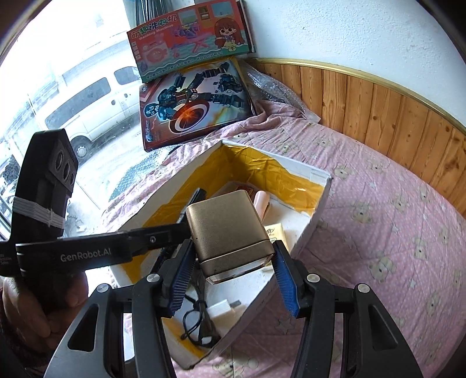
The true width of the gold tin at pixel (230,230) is 1.8 inches.
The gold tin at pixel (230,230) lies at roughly 4.5 inches from the camera.
